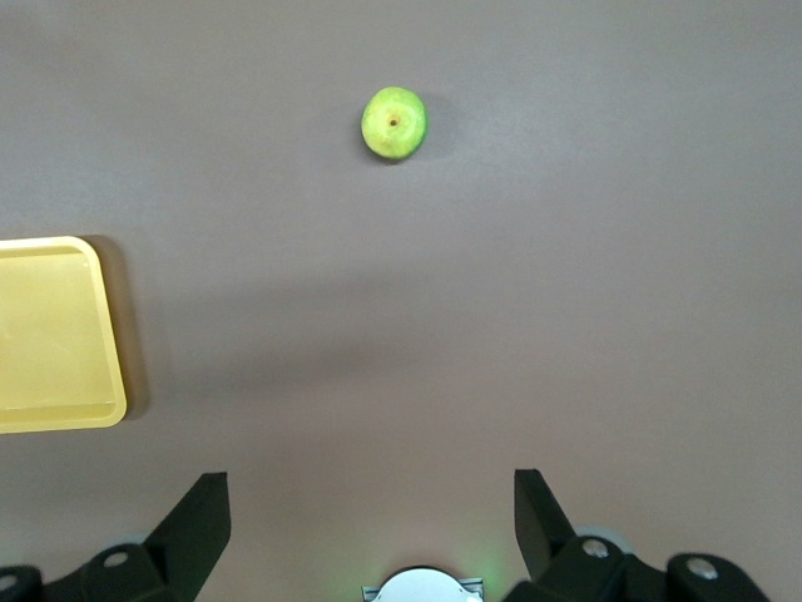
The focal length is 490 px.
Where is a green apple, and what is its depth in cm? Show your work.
Location: (394, 118)
Edge pixels: (394, 87), (394, 158)
Apparent size = 158 − 87 = 71 px
Physical size ≈ 7.8 cm
Depth = focal length × physical size / apparent size = 490 × 7.8 / 71 = 53.8 cm
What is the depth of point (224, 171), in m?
0.622
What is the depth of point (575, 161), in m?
0.611
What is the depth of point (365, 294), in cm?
65.1
